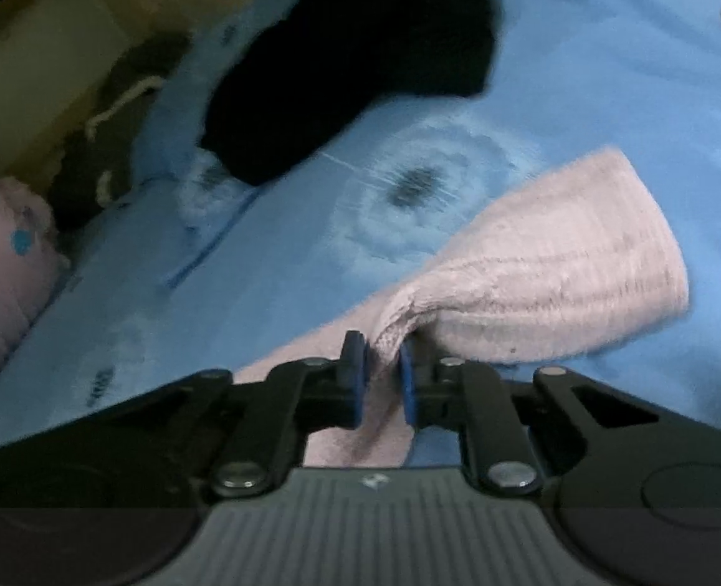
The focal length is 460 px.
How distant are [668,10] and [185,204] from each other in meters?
0.444

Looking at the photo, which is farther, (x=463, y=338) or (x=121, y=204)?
(x=121, y=204)

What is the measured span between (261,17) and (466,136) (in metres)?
0.512

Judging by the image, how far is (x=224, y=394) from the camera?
0.085 m

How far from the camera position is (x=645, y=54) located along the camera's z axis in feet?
0.677

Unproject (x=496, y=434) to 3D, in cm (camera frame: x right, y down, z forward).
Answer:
(2.1, 2.3, 6.9)

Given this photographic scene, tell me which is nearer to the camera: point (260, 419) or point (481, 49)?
point (260, 419)

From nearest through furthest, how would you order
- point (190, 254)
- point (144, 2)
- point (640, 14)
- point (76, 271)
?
1. point (640, 14)
2. point (190, 254)
3. point (76, 271)
4. point (144, 2)

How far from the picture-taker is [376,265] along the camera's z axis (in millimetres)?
247

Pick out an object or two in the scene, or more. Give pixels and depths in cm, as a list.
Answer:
- bedspread (682, 93): 17.9 cm
- black garment (363, 51): 36.5 cm

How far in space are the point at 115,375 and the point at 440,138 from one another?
0.315 meters

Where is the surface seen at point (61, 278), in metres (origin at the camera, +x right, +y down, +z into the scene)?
(-0.547, -0.008, 0.726)

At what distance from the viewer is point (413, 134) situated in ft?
1.008

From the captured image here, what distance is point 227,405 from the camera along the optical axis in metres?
0.083

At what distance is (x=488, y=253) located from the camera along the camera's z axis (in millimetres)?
139

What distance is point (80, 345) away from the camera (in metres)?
0.461

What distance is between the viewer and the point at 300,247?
303mm

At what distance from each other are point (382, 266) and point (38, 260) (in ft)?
2.311
